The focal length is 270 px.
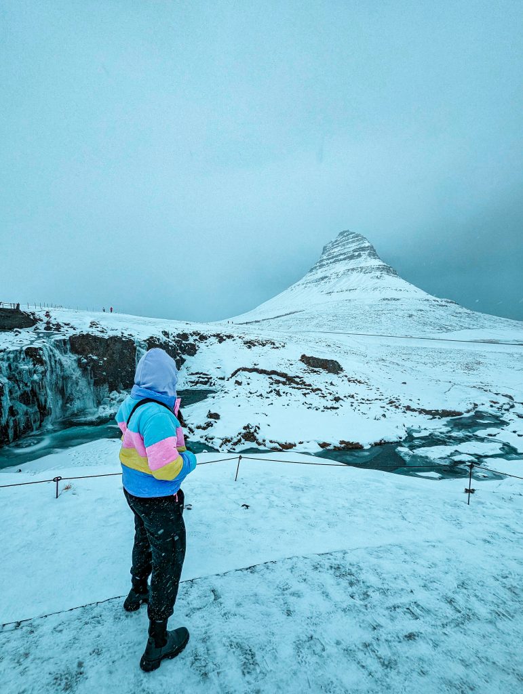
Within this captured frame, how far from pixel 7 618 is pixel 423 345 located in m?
45.9

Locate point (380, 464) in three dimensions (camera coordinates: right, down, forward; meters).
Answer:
(4.54, 4.50, 10.50)

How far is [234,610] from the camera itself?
3.00m

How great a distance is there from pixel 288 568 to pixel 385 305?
8218 centimetres

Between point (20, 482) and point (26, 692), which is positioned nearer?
point (26, 692)

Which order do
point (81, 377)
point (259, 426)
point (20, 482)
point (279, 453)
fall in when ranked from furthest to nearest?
1. point (81, 377)
2. point (259, 426)
3. point (279, 453)
4. point (20, 482)

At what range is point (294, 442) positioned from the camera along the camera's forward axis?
470 inches

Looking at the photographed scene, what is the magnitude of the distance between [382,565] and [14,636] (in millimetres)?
4218

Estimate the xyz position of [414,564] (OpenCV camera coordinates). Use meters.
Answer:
(2.16, 3.07, 3.88)

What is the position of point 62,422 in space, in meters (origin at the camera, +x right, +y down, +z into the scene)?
(-10.04, 3.81, 13.84)

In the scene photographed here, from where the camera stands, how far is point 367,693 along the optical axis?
228 cm

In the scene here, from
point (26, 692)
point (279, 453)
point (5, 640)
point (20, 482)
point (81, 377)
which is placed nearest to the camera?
point (26, 692)

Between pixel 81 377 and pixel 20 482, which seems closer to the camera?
pixel 20 482

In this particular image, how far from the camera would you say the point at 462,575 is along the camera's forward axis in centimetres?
370

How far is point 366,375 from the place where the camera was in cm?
2352

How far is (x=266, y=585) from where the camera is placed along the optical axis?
3389 mm

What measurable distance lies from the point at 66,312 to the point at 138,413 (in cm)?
2398

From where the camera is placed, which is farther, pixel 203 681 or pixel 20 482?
pixel 20 482

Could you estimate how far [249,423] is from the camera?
44.2ft

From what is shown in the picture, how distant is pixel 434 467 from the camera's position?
973 cm

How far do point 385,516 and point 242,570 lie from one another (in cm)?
317

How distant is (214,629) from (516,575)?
4.15 metres

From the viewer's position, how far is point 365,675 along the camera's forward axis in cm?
242
